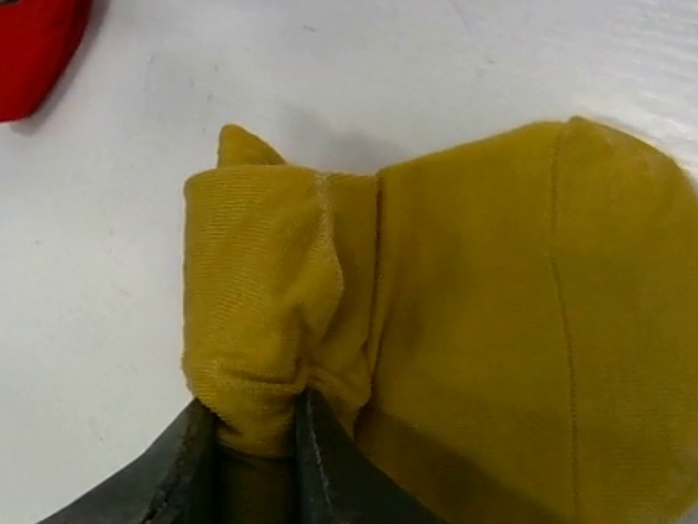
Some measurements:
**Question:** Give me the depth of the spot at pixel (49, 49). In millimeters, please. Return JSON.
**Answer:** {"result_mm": 246}

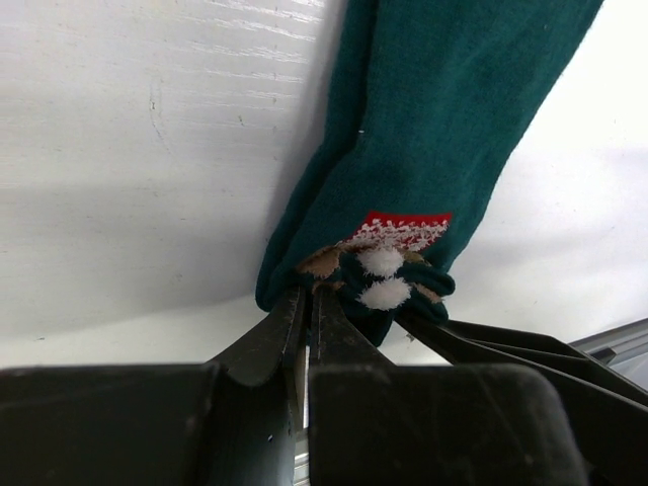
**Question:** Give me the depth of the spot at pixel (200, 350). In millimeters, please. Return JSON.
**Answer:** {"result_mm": 158}

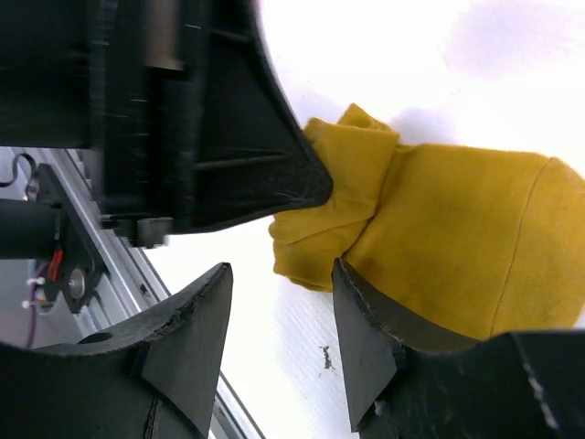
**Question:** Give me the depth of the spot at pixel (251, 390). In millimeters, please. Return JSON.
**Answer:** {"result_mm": 228}

